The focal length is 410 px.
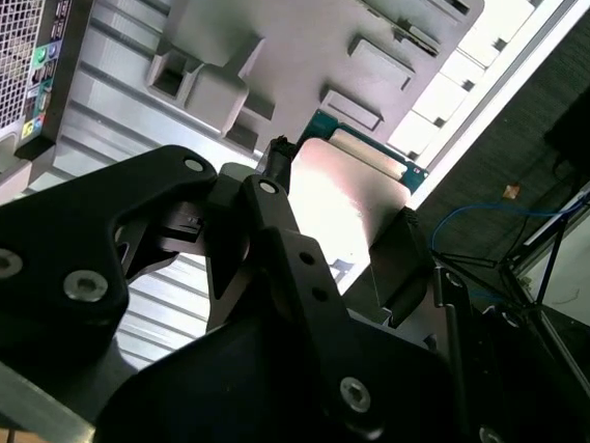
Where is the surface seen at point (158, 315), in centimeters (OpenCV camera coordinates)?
(-18.1, 12.5, 54.5)

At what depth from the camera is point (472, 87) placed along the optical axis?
0.363 meters

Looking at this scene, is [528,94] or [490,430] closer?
[490,430]

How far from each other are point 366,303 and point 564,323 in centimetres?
76.8

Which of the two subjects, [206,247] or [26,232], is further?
[206,247]

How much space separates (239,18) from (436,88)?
0.593 ft

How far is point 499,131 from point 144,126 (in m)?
1.158

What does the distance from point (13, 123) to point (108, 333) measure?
13.22 inches

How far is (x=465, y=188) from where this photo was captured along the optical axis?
135.4 centimetres

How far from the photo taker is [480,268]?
1.524m

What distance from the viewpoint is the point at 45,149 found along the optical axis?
37.1 centimetres

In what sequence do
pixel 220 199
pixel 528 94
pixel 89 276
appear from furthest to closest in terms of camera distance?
pixel 528 94 → pixel 220 199 → pixel 89 276

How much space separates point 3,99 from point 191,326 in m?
0.348

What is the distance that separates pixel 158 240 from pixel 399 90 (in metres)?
0.305

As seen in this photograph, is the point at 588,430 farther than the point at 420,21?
No

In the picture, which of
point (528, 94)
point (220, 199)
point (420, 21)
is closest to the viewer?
point (220, 199)

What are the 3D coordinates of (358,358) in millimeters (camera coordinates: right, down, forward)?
(11, 24, 72)

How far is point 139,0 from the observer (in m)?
0.330

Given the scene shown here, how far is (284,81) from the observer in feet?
1.185

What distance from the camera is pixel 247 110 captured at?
0.357 meters

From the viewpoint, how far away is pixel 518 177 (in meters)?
1.326

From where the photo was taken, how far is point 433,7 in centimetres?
32.2

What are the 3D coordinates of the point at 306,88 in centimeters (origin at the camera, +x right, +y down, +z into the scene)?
(1.0, -11.8, 36.4)
